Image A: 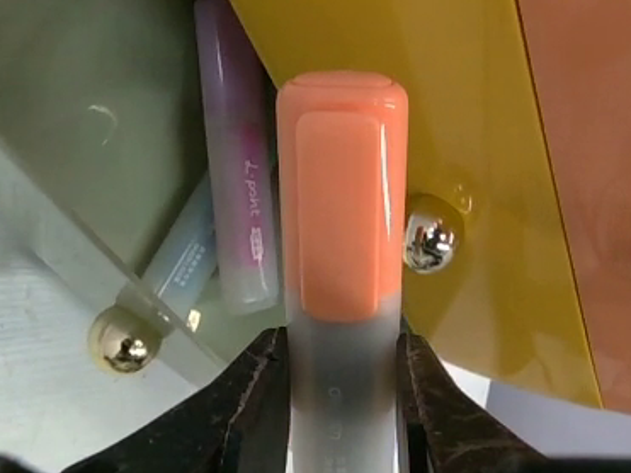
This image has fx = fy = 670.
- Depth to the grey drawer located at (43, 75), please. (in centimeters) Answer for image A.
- 23.3 cm
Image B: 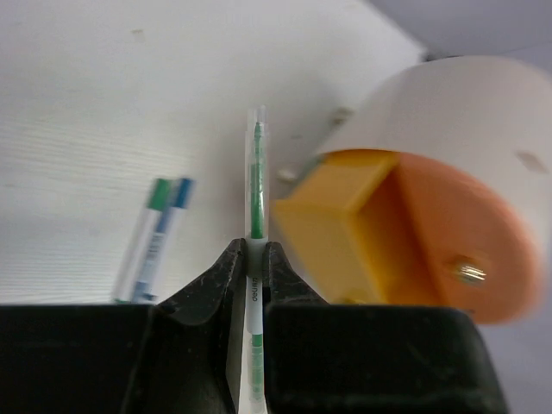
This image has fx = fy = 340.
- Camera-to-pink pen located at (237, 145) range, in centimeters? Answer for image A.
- 25.1 cm
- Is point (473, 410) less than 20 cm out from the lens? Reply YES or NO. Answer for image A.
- YES
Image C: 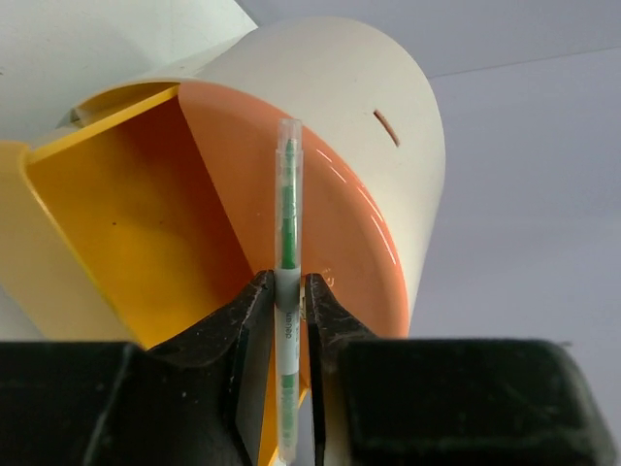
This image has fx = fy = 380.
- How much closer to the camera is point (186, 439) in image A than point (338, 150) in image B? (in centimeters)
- 21.1 cm
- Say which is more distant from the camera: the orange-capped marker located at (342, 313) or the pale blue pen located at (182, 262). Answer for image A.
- The pale blue pen
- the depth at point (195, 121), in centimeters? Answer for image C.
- 16.4 cm
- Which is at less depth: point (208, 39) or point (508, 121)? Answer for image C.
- Point (208, 39)
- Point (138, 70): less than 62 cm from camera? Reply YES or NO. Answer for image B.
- YES
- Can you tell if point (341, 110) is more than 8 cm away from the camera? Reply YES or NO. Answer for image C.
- YES
